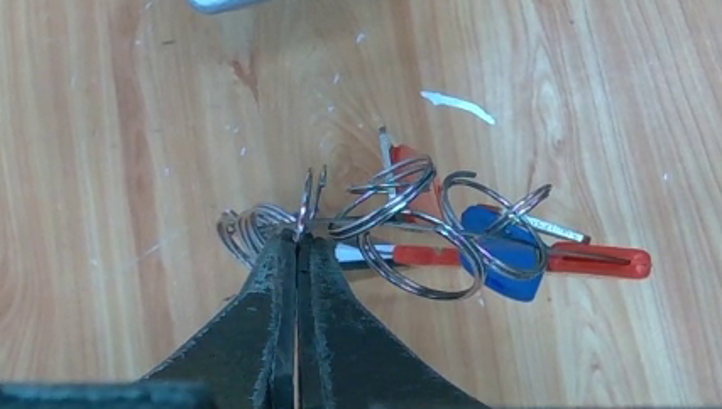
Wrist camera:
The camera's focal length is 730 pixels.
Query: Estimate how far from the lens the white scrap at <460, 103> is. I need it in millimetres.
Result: 315 millimetres
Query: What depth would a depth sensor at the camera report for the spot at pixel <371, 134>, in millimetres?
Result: 323 millimetres
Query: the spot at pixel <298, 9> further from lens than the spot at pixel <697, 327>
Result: yes
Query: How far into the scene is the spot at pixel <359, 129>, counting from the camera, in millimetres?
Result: 324 millimetres
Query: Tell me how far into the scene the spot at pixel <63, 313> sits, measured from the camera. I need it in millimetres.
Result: 350 millimetres
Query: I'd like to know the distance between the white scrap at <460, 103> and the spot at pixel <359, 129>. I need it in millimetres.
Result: 45 millimetres
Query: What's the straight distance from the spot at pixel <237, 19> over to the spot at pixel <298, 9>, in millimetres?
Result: 31 millimetres
